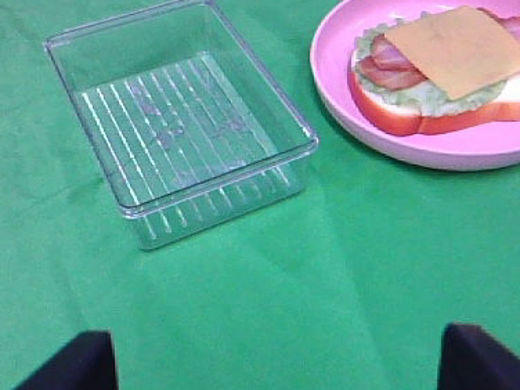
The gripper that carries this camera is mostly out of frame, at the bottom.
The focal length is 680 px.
Along the direction of approach, how far does the crust located at <389, 119> lie ahead of the tips?
37.7 centimetres more.
Right or left: which way to slide the gripper toward the crust located at <389, 119>?
Should be right.
I need to center on the cheese slice located at <465, 53>. Shift left or right?
Right, no doubt.
How far forward until the jaws are level with the cheese slice located at <465, 53>?
Approximately 41.7 centimetres.
